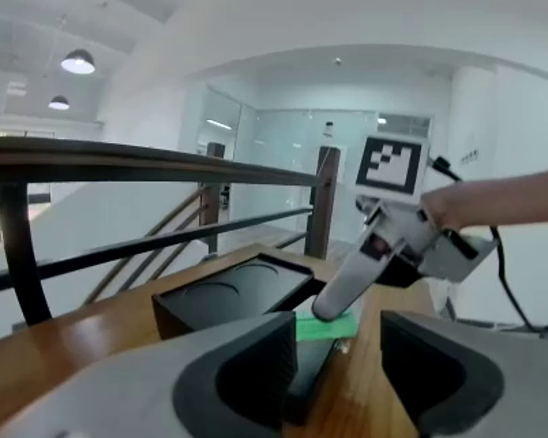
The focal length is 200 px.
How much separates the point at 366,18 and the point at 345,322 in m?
2.068

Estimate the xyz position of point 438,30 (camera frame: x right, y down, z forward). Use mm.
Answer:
(1087, -1433, 843)

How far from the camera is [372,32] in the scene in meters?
1.128

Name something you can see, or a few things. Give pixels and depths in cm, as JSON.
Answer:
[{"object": "green package", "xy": [326, 328], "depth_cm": 17.2}]

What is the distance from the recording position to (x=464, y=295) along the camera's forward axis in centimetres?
107.5

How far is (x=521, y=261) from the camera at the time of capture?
76.5 cm

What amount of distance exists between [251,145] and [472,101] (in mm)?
3660

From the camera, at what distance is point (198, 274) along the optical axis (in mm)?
517

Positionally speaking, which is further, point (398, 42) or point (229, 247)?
point (229, 247)

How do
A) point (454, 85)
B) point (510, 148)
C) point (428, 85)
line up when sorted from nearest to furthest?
1. point (510, 148)
2. point (454, 85)
3. point (428, 85)

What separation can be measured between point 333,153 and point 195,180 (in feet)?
3.931

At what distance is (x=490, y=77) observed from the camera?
2.654 feet

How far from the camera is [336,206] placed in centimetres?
335.2

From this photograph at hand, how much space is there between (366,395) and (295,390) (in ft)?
0.343

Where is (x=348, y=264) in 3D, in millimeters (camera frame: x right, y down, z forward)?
(64, 41, 171)

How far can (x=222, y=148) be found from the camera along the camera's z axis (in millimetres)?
2307

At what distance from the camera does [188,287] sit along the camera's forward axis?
32.9 centimetres
